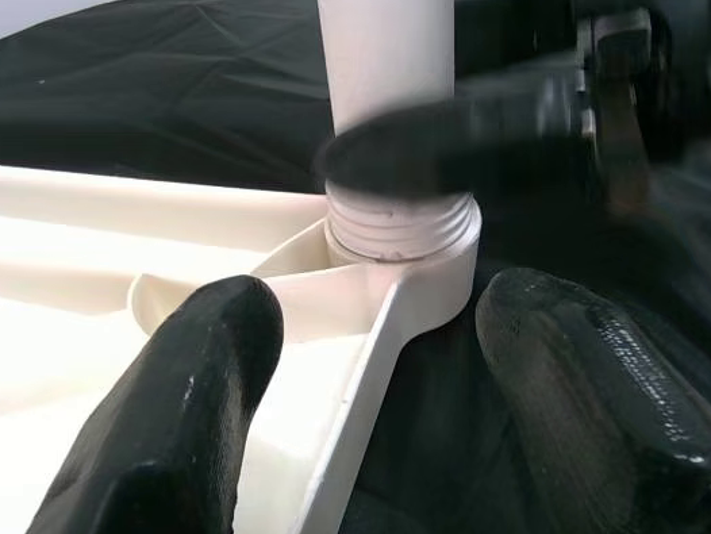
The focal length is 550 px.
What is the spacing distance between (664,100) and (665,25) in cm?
1.6

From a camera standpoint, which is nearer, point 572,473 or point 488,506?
point 572,473

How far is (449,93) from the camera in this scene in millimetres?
151

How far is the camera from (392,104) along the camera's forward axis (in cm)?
14.8

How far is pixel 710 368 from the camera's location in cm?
17.1

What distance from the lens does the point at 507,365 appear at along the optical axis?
0.294ft

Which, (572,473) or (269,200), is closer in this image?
(572,473)

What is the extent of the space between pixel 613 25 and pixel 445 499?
12.3 centimetres

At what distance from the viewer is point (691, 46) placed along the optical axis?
0.396 ft

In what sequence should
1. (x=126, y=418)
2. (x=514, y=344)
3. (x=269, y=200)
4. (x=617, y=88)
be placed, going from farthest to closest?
1. (x=269, y=200)
2. (x=617, y=88)
3. (x=514, y=344)
4. (x=126, y=418)

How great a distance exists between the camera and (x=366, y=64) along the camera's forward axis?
14.4 cm

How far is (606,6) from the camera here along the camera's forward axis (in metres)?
0.126

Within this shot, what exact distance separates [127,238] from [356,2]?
0.135 meters

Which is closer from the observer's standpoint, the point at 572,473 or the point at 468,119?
the point at 572,473

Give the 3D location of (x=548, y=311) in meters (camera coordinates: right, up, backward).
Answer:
(0.027, -0.006, -0.077)

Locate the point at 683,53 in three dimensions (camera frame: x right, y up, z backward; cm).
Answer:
(7.1, 4.6, -12.1)

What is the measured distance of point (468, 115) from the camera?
0.135 m

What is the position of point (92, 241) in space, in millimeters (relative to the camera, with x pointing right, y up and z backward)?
(-107, 11, -219)

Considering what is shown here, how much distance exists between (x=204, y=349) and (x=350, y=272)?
104 mm

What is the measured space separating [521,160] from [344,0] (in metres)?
0.059

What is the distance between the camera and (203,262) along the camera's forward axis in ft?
0.678

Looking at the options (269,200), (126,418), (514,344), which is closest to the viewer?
(126,418)

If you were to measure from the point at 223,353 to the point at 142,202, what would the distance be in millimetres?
159
